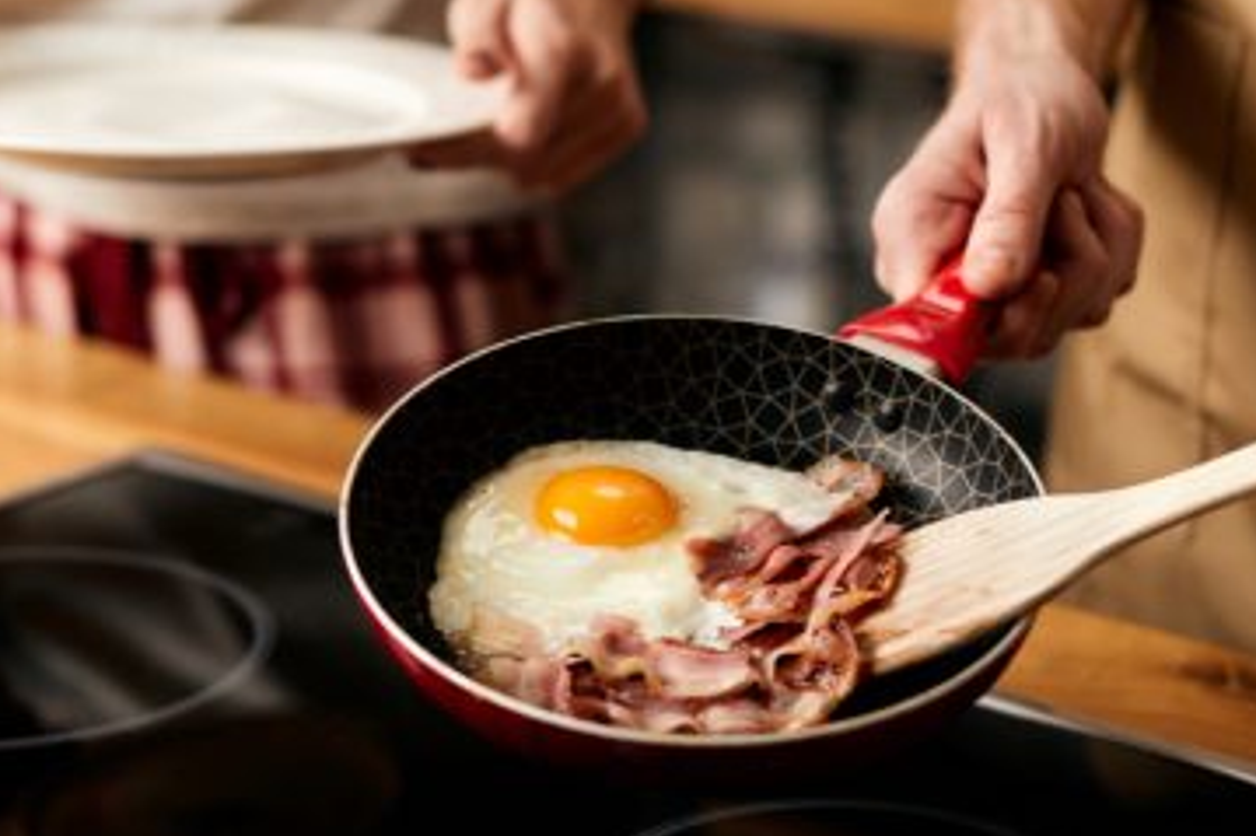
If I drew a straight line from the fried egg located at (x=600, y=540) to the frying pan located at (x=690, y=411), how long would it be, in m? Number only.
0.08

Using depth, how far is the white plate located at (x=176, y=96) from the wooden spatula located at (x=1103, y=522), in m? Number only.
0.57

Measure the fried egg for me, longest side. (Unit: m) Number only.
0.13

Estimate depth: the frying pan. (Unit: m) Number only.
1.31

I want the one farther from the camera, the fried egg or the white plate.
white plate

